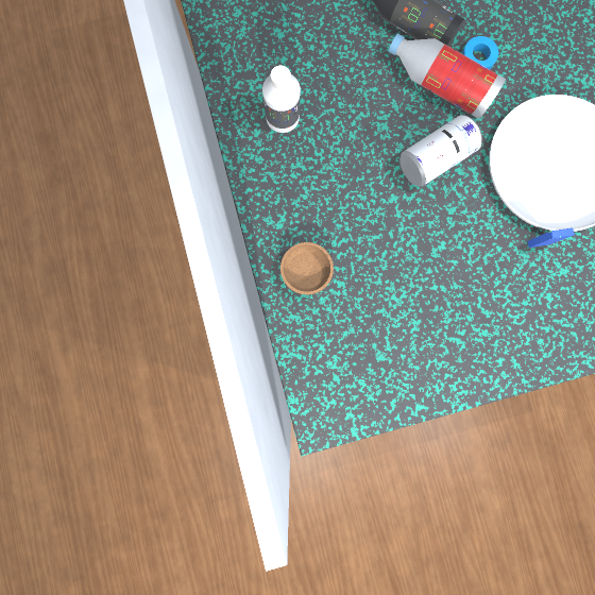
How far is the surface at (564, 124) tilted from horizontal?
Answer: Roughly 0 deg.
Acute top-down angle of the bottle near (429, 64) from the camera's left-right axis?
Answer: Roughly 32 deg.
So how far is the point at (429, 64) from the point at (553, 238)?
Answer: Roughly 35 cm.
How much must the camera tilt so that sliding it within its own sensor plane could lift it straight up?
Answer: Roughly 84 deg.
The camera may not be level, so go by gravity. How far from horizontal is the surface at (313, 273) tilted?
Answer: Roughly 0 deg.
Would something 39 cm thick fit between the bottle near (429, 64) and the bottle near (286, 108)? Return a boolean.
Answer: False
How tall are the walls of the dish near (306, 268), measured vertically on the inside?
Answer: Roughly 2 cm.
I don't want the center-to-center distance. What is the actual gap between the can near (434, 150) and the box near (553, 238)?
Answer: Roughly 17 cm.
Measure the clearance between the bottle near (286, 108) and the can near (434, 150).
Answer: Roughly 19 cm.
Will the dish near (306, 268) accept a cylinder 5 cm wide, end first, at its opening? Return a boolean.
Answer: True
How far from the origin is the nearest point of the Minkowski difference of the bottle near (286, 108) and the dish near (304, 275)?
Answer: Roughly 21 cm.
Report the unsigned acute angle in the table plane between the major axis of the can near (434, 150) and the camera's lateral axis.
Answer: Roughly 33 deg.
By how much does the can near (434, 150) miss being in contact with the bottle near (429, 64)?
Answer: Roughly 2 cm.
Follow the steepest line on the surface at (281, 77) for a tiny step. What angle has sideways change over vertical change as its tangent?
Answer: Roughly 89 deg.
